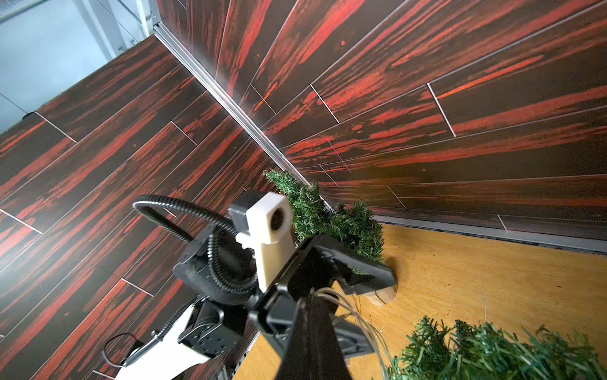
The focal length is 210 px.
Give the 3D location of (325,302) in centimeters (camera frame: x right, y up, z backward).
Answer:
(1.6, -9.1, -18.2)

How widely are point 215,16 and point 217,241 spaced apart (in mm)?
558

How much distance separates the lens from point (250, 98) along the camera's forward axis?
0.737 metres

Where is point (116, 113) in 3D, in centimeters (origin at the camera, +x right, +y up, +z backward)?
(-63.0, 23.1, -70.0)

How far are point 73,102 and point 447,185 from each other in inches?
42.50

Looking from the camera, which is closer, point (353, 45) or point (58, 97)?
point (353, 45)

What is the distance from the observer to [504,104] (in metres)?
0.305

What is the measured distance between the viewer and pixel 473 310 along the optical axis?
0.425 meters

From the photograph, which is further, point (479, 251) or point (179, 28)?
point (179, 28)

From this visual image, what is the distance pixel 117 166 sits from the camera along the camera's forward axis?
2.284 feet

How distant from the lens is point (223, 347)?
294 mm

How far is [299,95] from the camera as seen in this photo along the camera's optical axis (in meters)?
0.556

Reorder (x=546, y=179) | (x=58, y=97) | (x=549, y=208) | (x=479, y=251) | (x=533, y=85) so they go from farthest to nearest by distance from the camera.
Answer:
(x=58, y=97), (x=479, y=251), (x=549, y=208), (x=546, y=179), (x=533, y=85)

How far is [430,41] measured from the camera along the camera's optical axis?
30.0 centimetres

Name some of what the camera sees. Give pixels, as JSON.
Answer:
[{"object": "pale wire", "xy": [361, 315]}]

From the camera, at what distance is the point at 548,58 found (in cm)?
24.7

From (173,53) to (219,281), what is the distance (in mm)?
885

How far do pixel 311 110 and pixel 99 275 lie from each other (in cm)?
81.0
